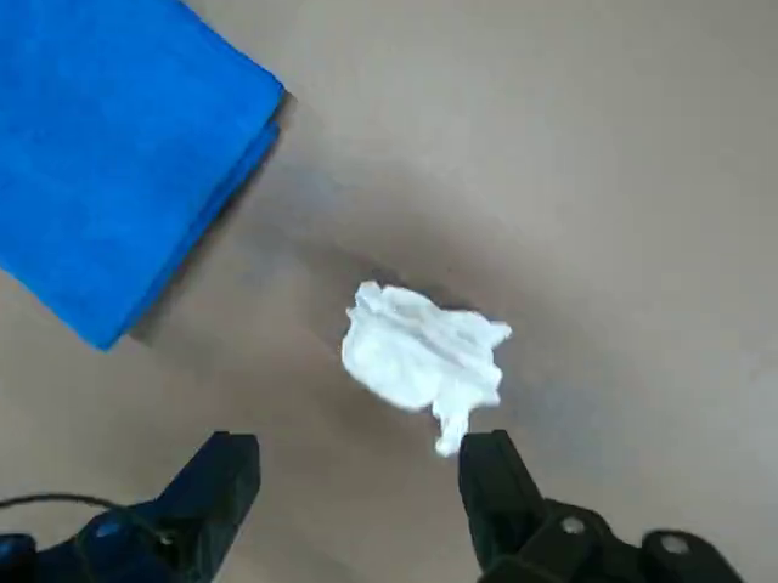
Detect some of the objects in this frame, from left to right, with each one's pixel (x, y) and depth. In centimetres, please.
- blue cloth: [127, 126]; 24.6 cm
- crumpled white tissue: [413, 354]; 27.4 cm

